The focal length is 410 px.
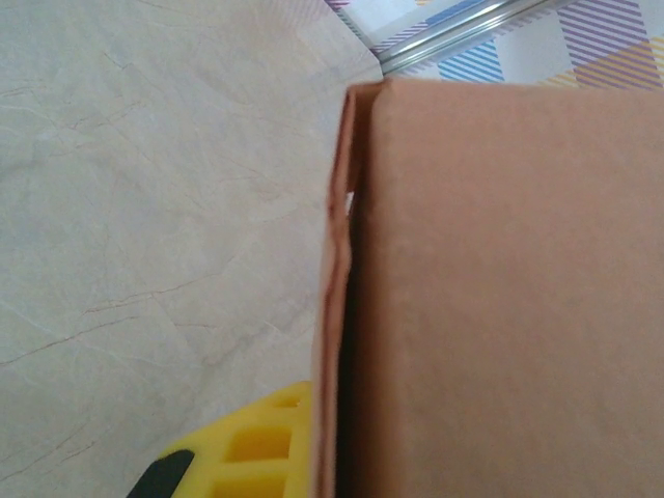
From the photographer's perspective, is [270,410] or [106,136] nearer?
[270,410]

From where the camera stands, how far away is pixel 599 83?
565mm

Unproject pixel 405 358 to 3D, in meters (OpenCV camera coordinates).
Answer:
(0.010, 0.014, 0.051)

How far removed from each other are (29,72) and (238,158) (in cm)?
11.5

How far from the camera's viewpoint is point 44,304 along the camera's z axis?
134 millimetres

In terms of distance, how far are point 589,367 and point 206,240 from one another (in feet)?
0.609

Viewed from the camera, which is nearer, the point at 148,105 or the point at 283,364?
the point at 148,105

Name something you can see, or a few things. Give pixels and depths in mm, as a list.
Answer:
- card [498,291]: 54 mm

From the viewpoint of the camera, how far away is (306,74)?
37.0 centimetres

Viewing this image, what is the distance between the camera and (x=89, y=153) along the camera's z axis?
0.532 ft

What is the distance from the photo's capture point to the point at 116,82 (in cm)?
18.2

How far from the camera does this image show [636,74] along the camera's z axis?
21.50 inches

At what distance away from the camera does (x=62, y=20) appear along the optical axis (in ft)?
0.542

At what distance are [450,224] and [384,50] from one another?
68.3 cm

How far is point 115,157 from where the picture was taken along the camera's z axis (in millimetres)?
173

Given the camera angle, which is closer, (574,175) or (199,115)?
(574,175)

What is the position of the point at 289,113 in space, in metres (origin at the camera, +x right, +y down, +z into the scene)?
(-0.029, -0.109, 0.324)
